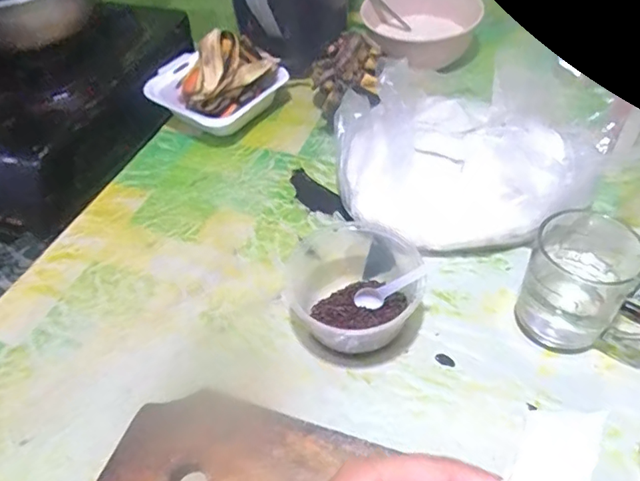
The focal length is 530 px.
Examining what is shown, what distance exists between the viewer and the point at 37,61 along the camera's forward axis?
65.5cm

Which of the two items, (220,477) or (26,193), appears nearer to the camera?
(220,477)

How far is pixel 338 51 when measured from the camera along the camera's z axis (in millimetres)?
558

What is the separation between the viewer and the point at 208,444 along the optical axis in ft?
1.17

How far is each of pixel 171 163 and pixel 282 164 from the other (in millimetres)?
124

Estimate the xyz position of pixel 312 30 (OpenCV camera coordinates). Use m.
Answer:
(-0.009, -0.259, 0.659)

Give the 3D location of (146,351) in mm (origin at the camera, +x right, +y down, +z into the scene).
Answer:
(-140, 89, 431)

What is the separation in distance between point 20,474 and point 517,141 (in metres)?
0.51

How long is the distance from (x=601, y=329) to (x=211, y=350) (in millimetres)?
295

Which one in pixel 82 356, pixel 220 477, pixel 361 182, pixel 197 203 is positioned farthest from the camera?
pixel 197 203

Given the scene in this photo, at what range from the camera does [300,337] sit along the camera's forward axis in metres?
0.42

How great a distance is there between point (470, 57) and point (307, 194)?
0.30 m

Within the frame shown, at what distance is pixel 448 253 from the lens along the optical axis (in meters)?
0.47

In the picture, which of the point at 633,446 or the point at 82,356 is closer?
the point at 633,446

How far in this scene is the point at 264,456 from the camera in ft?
1.15

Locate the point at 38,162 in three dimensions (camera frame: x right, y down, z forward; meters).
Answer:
(-0.307, -0.085, 0.583)

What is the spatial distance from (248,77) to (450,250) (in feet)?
1.00

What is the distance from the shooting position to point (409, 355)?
41.2 centimetres

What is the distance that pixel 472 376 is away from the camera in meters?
0.40

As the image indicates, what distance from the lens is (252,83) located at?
23.92 inches

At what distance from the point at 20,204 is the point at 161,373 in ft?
0.99

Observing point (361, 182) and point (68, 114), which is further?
point (68, 114)

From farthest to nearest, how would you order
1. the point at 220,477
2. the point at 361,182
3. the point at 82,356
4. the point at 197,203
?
the point at 197,203, the point at 361,182, the point at 82,356, the point at 220,477
